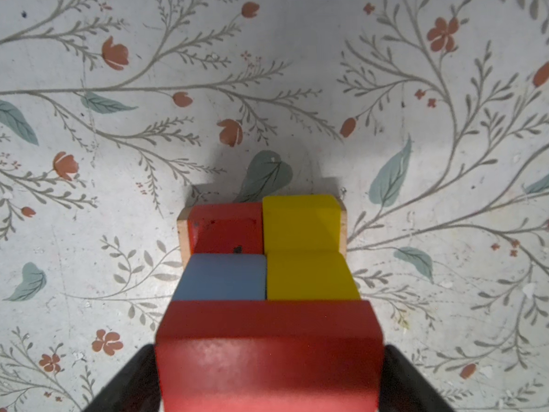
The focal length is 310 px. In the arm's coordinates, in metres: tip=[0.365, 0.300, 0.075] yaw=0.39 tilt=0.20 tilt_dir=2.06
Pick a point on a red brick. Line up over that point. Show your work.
Red brick: at (268, 365)
Spot straight below the gripper: (266, 362)
Error right in the image ~ 0.001 m
Error up in the image ~ 0.009 m
Image right, in the arm's axes = (cos(yaw), sin(yaw)) = (cos(0.39), sin(0.39)) = (0.925, 0.380)
Image up, in the arm's axes = (-sin(yaw), cos(yaw)) = (-0.380, 0.925)
Move = error right * image right + error up * image up = 0.001 * (0.925, 0.380) + 0.009 * (-0.380, 0.925) = (-0.002, 0.009) m
Target = tip + move = (0.365, 0.300) + (-0.002, 0.009) = (0.363, 0.309) m
Distance to move = sqrt((-0.002)**2 + 0.009**2) = 0.009 m
Lined up already (within 0.02 m)? 0.009 < 0.02, so yes
